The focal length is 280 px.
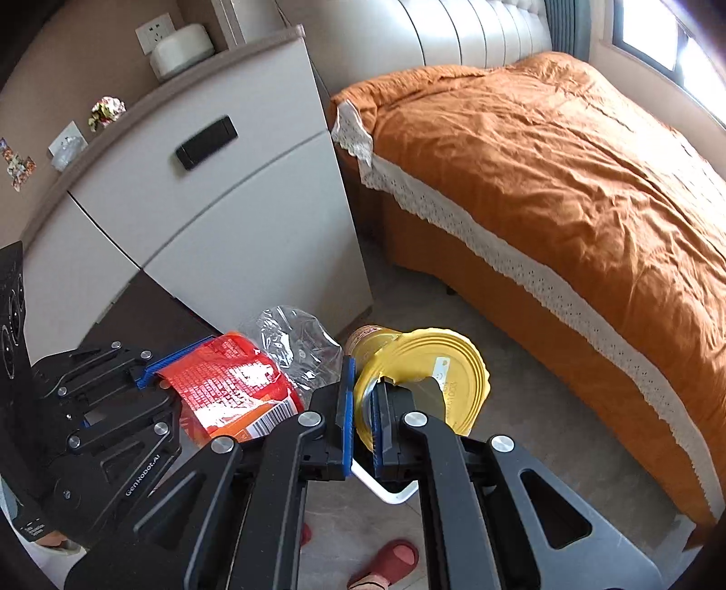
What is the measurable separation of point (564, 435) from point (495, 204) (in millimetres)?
685

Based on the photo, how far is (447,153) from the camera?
0.452 m

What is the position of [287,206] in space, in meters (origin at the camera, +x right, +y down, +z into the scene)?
(-0.114, -0.139, 0.397)

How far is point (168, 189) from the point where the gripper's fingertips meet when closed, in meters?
0.304

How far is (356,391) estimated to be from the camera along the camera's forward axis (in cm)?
10.0

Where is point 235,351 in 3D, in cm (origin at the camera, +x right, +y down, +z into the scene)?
(-6.8, 2.8, 13.7)

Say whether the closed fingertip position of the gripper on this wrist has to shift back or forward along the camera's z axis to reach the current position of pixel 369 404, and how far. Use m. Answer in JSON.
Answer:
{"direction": "back", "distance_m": 0.030}

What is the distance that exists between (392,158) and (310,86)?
269 mm

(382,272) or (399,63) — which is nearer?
(399,63)

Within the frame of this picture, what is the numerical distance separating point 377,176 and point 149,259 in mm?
473

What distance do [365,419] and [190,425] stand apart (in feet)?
0.282

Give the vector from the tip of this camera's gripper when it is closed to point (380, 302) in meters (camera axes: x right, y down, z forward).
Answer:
(0.055, -0.021, 0.766)

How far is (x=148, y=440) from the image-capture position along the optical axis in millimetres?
78

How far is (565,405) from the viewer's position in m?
0.623

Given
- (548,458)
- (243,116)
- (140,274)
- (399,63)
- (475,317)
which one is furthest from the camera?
(475,317)

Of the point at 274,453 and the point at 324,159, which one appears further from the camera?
the point at 324,159

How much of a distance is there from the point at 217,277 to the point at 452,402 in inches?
14.99

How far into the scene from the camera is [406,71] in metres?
0.517

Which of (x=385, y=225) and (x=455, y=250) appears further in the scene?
(x=385, y=225)

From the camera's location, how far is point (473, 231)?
0.479 metres

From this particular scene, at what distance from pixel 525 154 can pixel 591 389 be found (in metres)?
0.532

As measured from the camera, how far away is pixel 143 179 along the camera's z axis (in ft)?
0.709

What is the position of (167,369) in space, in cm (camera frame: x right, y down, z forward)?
(-9.8, 3.6, 11.2)

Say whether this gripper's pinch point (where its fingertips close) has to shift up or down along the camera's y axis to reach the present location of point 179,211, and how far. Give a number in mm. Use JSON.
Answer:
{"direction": "up", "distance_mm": 143}

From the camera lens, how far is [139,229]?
0.809 ft

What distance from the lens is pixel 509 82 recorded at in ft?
2.047

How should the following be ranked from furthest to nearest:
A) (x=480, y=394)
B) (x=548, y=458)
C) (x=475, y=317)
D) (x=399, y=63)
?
(x=475, y=317)
(x=548, y=458)
(x=399, y=63)
(x=480, y=394)
